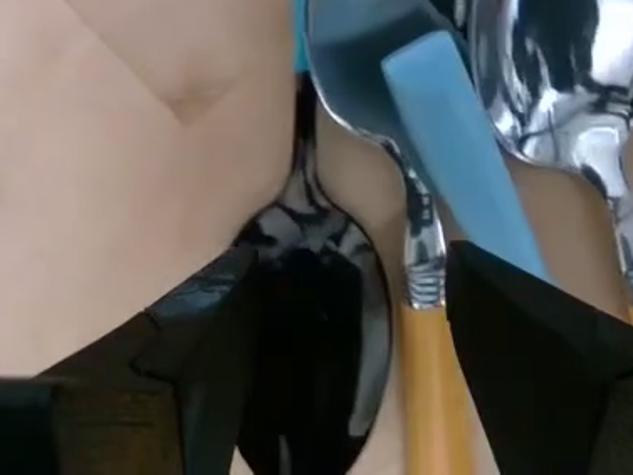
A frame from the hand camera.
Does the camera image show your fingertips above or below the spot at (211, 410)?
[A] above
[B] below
[A] above
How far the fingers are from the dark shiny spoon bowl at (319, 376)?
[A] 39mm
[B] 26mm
[B] 26mm
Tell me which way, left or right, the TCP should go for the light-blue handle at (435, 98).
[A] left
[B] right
[B] right
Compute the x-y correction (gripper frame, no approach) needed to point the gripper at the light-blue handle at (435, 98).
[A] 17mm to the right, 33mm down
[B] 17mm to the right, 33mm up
[B] 17mm to the right, 33mm up
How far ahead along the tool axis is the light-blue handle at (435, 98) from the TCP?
10mm
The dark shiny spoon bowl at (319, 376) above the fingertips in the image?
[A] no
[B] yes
[A] no
